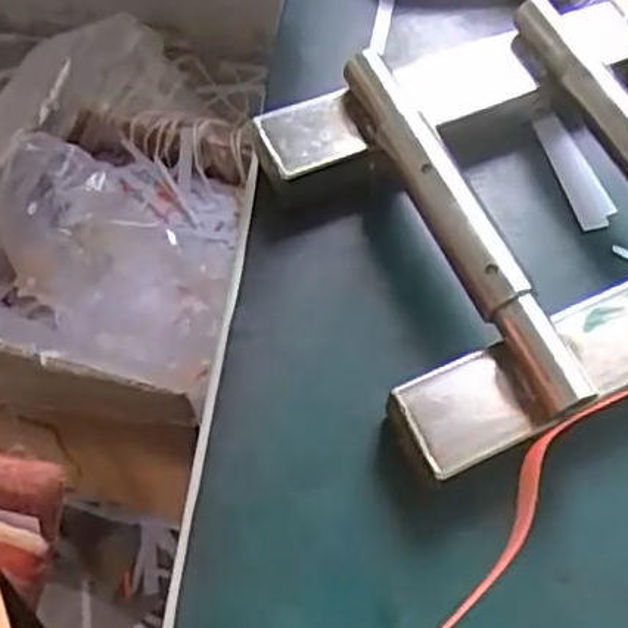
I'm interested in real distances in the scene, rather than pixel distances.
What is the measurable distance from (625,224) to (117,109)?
699 mm

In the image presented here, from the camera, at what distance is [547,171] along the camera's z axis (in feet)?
1.37

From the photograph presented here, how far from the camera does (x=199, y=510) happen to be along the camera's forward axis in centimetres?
34.7

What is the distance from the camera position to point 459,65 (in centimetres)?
41.1

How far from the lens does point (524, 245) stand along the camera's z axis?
0.40m

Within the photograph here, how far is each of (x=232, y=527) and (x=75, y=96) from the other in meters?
0.75

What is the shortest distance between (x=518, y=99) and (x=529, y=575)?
213 millimetres

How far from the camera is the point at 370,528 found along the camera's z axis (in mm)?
335

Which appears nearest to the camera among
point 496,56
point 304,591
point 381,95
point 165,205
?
point 304,591

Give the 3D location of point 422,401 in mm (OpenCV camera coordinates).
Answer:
(40, 32, 330)

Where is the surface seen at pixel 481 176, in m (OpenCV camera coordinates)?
(0.081, -0.067, 0.420)

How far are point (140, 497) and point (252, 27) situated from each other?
2.072ft

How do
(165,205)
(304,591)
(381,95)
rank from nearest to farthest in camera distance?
(304,591) < (381,95) < (165,205)

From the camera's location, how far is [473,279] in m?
0.34

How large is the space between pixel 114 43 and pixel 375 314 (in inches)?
26.85

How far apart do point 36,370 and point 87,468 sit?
1.002 ft

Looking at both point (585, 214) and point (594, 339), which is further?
point (585, 214)

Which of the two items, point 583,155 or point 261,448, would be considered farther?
point 583,155

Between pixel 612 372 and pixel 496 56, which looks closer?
pixel 612 372

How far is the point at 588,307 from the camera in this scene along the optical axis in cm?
34.9

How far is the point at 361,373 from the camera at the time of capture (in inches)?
14.36

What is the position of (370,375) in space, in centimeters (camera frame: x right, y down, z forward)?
(2.4, 2.4, 36.5)

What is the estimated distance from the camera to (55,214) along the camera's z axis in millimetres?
829
